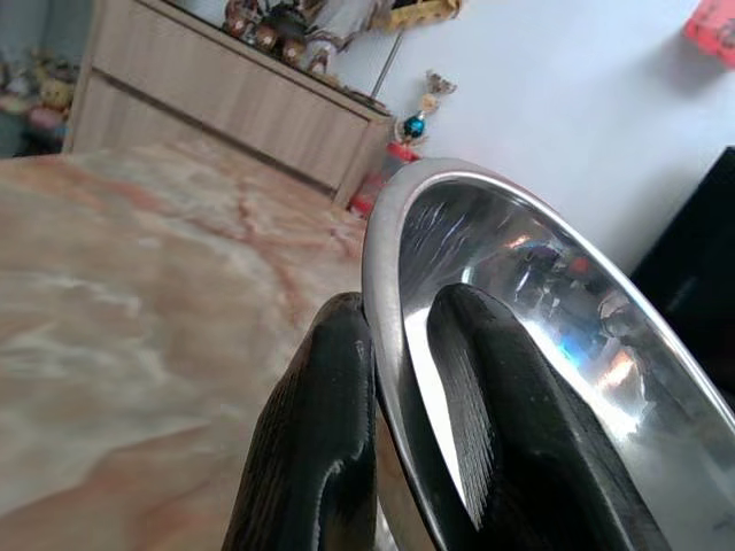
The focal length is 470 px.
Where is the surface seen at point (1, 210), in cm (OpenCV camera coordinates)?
(-27.2, -4.9, 34.2)

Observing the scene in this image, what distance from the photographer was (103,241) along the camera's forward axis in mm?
369

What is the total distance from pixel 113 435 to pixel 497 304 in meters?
0.212

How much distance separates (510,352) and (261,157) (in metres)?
0.963

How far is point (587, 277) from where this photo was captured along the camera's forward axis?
0.187 metres

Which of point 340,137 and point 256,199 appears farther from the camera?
point 340,137

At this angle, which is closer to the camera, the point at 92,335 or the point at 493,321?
the point at 493,321

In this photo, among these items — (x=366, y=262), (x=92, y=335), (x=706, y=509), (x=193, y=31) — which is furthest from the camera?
(x=193, y=31)

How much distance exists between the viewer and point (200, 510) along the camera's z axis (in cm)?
21.0

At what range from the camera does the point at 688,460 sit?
172 mm

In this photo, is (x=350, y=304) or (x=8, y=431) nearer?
(x=350, y=304)

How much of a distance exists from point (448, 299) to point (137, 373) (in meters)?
0.232

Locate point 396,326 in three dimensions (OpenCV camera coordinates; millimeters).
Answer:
(5, 9, 88)

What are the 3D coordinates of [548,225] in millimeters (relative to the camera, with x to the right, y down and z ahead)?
(67, -20, 177)

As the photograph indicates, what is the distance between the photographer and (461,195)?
0.149 m

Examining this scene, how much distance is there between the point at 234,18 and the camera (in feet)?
3.092

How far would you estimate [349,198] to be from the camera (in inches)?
45.89

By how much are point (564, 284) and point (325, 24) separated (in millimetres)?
1170

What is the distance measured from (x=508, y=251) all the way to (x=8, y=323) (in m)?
0.263

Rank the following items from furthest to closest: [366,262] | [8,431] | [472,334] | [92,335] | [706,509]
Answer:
1. [92,335]
2. [8,431]
3. [706,509]
4. [366,262]
5. [472,334]

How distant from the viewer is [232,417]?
269 mm

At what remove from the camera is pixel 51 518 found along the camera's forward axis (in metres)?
0.179

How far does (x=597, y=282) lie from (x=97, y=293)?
29.9cm
